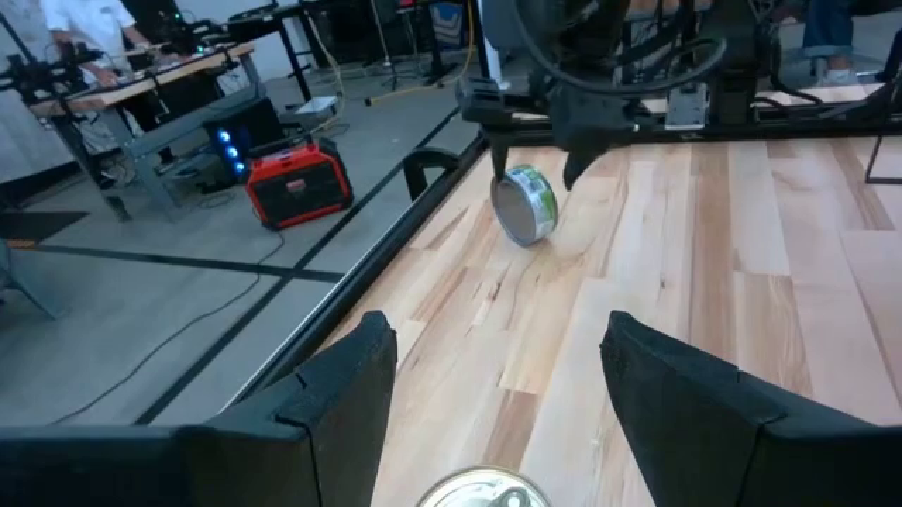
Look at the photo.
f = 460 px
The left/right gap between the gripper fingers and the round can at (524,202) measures 61 mm right.
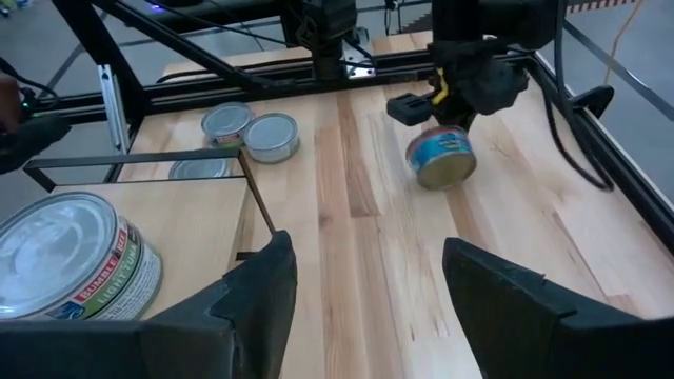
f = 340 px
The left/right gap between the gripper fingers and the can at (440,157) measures 110 mm right.
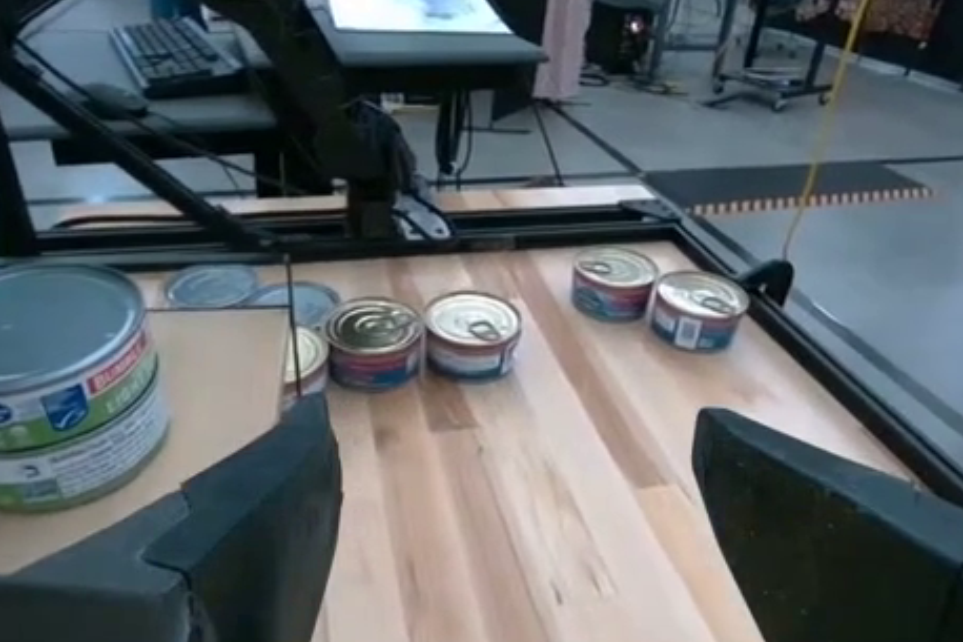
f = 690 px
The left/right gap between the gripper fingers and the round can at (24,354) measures 173 mm left.
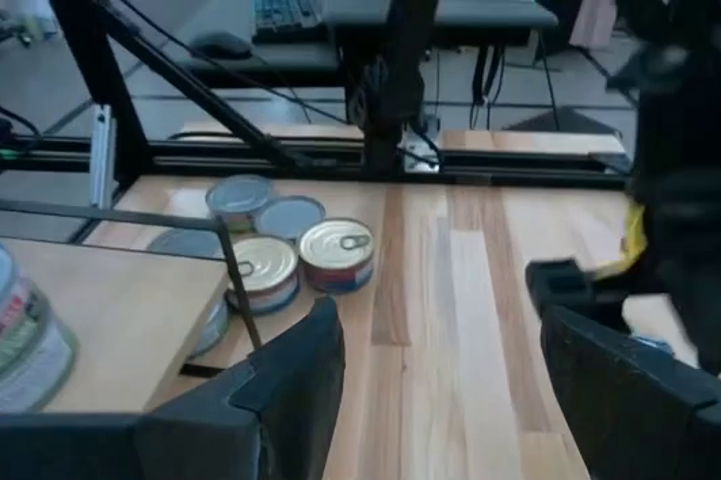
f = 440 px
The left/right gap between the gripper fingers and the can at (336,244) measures 89 mm left.
